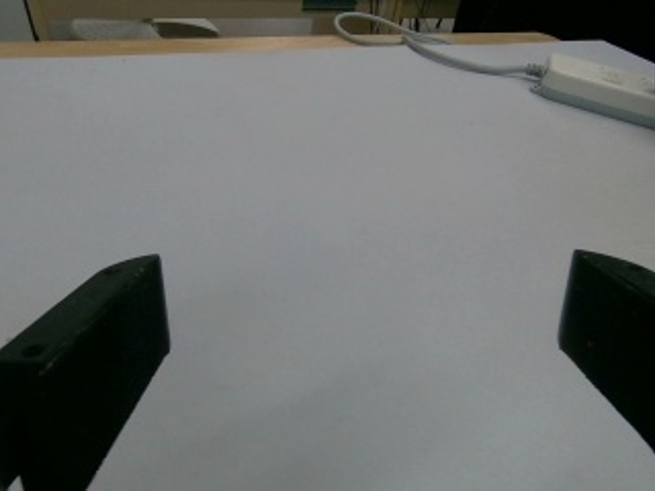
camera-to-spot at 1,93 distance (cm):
31
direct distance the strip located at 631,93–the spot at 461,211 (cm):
28
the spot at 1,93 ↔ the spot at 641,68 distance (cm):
73
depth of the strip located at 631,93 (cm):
43
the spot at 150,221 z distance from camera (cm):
24
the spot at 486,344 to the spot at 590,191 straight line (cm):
19
